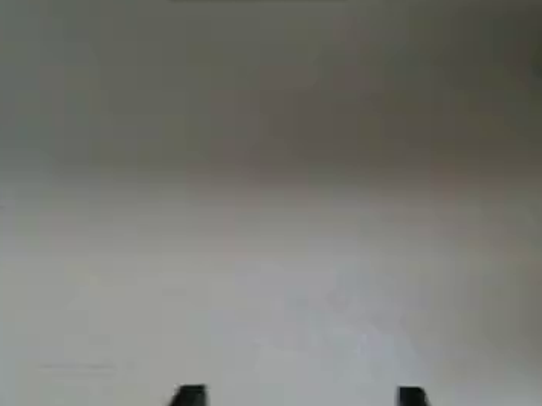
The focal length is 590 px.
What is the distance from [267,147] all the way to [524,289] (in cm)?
22.3

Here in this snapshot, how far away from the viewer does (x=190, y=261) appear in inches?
16.73

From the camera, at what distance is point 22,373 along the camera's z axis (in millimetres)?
428

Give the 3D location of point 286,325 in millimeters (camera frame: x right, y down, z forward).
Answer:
(12, 90, 432)

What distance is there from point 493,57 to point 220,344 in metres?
0.288

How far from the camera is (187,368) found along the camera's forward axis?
1.418 feet

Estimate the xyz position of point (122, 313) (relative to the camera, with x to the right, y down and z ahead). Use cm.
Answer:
(-10.3, 7.8, 42.7)

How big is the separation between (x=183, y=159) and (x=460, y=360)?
255 mm

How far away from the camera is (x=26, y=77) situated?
16.12 inches

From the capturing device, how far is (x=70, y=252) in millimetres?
421

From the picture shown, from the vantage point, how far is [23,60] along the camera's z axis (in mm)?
408

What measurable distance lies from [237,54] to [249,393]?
243mm

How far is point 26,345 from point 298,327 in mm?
189

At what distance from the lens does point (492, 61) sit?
419 millimetres

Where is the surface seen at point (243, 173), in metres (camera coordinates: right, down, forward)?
(-0.018, -0.021, 0.420)

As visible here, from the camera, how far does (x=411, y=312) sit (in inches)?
17.11

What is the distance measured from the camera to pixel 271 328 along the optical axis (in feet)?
1.417

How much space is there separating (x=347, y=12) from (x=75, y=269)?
25.9 centimetres
